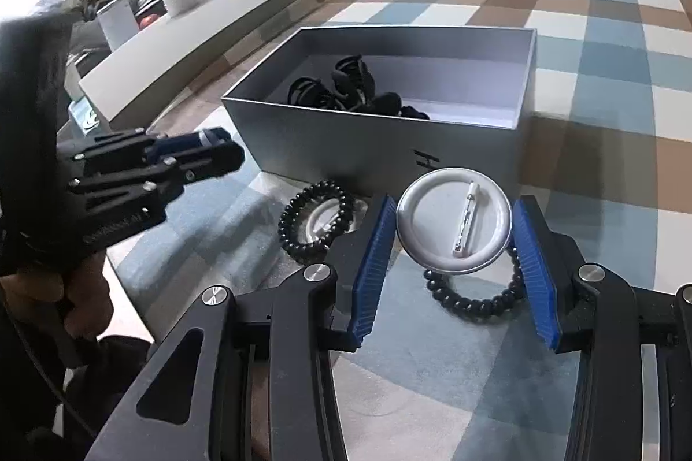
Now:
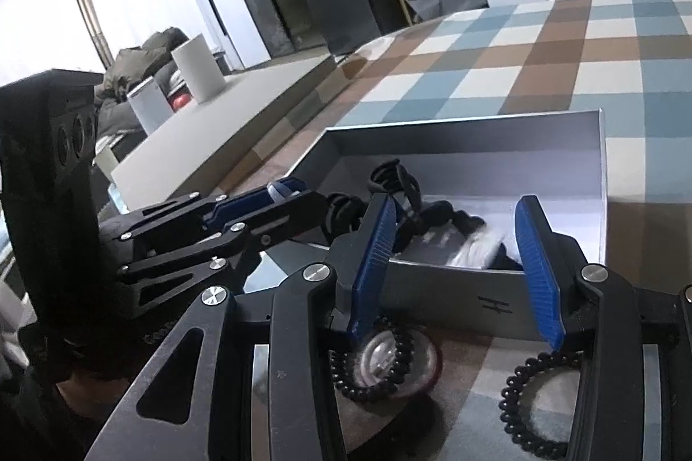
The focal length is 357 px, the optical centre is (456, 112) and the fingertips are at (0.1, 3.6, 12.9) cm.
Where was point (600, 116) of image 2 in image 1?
[533, 36]
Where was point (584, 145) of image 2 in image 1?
[514, 59]
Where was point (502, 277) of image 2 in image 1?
[432, 128]
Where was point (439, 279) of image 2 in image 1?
[381, 134]
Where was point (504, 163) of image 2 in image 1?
[447, 68]
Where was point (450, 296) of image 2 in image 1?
[390, 151]
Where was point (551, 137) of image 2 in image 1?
[488, 49]
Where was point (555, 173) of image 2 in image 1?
[490, 82]
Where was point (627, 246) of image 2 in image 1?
[547, 151]
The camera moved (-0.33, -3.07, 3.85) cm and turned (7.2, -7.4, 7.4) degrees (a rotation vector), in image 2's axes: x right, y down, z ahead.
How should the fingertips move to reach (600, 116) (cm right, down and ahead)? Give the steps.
Match in image 1: (533, 36)
Lens distortion: too large to triangulate
Depth ≈ 16.7 cm
Right of the camera ≈ 7.2 cm
Down from the camera ≈ 0.2 cm
From the fingertips = (right, down, depth) - fingertips = (7.2, 0.2, 16.7) - (0.1, 3.6, 12.9) = (7.1, -3.4, 3.8) cm
Is that point where the fingertips would close? no
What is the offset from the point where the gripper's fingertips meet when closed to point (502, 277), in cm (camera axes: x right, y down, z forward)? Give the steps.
Match in image 1: (432, 128)
Lens distortion: too large to triangulate
Depth ≈ 11.1 cm
Right of the camera ≈ 1.5 cm
Down from the camera ≈ 5.6 cm
From the fingertips = (right, down, depth) - fingertips = (1.5, 5.6, 11.1) - (0.1, 3.6, 12.9) = (1.4, 2.0, -1.8) cm
Is that point where the fingertips would close? maybe
